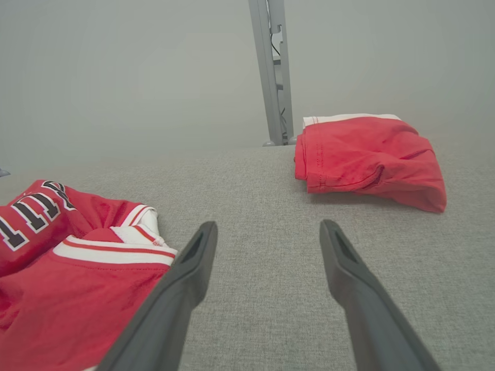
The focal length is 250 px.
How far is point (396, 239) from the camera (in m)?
0.214
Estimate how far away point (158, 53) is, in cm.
58.5
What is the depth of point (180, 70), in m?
0.604
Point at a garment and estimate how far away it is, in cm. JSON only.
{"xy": [365, 155], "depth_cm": 24.8}
